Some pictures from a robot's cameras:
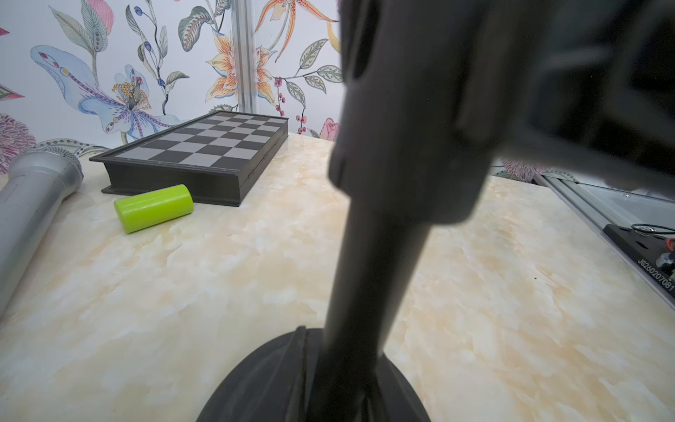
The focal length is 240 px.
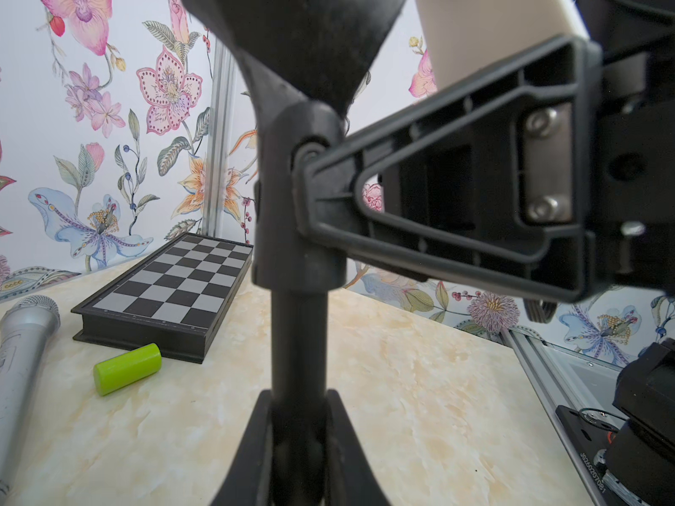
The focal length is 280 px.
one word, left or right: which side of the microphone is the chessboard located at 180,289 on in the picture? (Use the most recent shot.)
right
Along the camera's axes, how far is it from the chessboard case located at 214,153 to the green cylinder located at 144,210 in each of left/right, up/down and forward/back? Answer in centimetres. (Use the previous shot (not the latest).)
1.7 to the left, 6.8 down, 9.3 back
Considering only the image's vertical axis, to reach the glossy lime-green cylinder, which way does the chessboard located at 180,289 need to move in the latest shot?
down
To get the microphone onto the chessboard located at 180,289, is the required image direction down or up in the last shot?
up
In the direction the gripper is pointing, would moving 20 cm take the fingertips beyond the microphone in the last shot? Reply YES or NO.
YES.
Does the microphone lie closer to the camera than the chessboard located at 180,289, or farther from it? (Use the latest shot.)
closer
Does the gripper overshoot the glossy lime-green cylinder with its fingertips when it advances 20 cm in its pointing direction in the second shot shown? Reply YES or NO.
YES.
